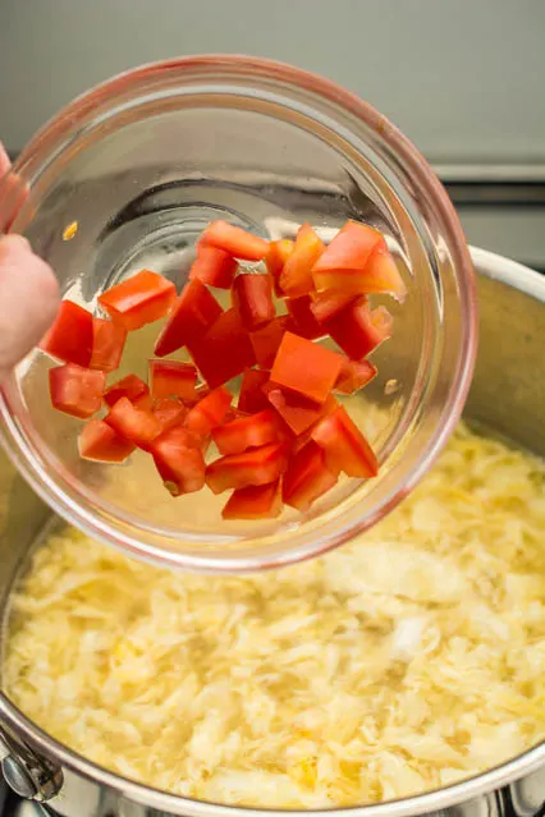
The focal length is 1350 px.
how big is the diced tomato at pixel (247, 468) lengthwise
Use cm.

1.9 centimetres

